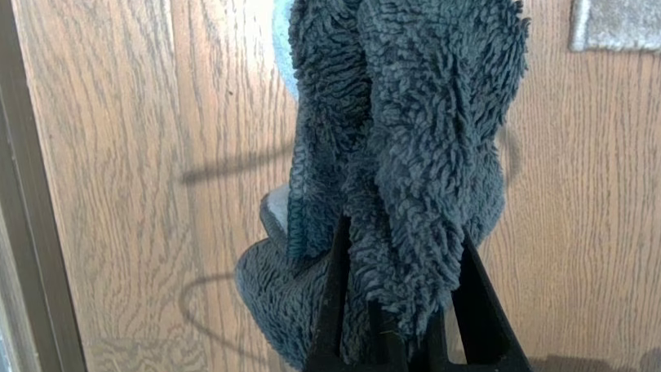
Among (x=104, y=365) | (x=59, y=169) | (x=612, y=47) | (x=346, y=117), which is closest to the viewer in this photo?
(x=346, y=117)

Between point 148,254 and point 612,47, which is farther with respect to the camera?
point 148,254

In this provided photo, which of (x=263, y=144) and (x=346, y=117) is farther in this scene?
(x=263, y=144)

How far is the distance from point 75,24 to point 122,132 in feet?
0.270

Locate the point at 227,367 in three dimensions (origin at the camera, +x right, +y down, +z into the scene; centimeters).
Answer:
(-9.8, 17.3, 49.9)

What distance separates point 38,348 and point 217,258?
0.164m

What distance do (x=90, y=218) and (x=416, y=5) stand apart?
415 millimetres

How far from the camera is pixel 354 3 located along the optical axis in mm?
112

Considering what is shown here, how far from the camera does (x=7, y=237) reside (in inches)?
15.85

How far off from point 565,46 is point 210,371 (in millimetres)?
415

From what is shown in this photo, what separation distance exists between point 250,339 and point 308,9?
1.378ft

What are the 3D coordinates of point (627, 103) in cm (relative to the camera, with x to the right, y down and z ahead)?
(22.5, -6.3, 40.1)

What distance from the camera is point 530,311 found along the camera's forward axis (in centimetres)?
46.3

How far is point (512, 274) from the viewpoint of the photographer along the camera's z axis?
453mm

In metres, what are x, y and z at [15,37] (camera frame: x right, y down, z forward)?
(-0.228, -0.107, 0.404)

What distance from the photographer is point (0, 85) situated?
0.392 metres

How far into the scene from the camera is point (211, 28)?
400 mm

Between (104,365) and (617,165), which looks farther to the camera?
(104,365)

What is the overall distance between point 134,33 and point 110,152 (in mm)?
96

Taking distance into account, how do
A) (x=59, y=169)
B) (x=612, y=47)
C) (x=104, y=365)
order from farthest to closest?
(x=104, y=365) → (x=59, y=169) → (x=612, y=47)

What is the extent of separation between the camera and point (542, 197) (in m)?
0.429

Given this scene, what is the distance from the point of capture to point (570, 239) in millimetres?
439

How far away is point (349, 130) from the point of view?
0.119 m
